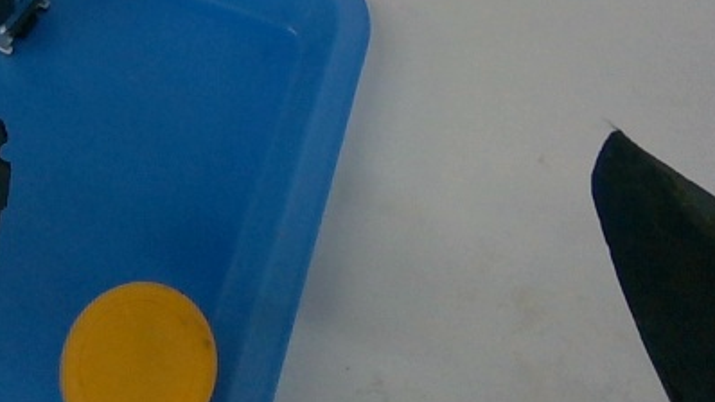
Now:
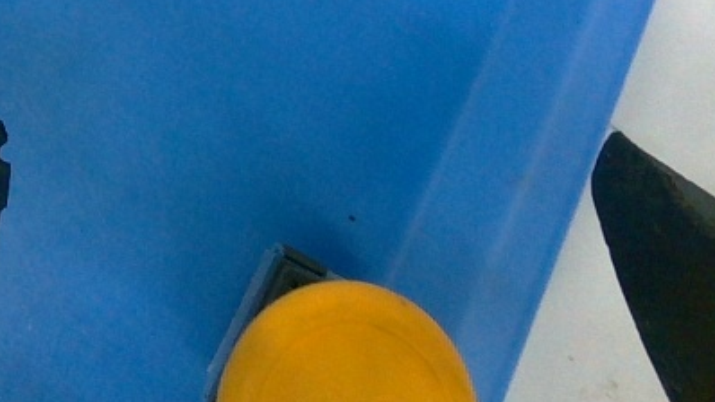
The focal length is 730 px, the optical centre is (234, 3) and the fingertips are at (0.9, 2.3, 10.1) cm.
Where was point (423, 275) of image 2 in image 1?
[227, 318]
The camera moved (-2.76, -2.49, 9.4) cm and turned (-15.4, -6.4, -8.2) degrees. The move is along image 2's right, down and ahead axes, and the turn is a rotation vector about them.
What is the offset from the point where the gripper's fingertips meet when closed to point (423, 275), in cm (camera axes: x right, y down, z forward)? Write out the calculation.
Same point in image 1: (227, 318)
Lens distortion: small
Corrected for the turn = (227, 318) rotated by (15.4, 6.4, 8.2) degrees = (278, 107)
Disparity in y = 107 - 275 = -168 px
Pixels from centre = 107 - 3 = 104 px
Depth = (focal length * move down - pixels from centre * move ahead) / disparity = (730 * (-2.49) - 104 * 9.4) / (-168) = (-1817.7 - 977.6) / (-168) = -2795.3 / (-168) = 16.6 cm
Right of the camera = (x - centre x) * depth / focal length = (423 - 234) * 16.6 / 730 = 4.3 cm
Down from the camera = (y - centre y) * depth / focal length = (275 - 3) * 16.6 / 730 = 6.2 cm
Offset = (right, down, depth) - fingertips = (4.3, 6.2, 16.6) - (0.9, 2.3, 10.1) = (3.4, 3.9, 6.5) cm
Would closing now pinch that exact spot? no
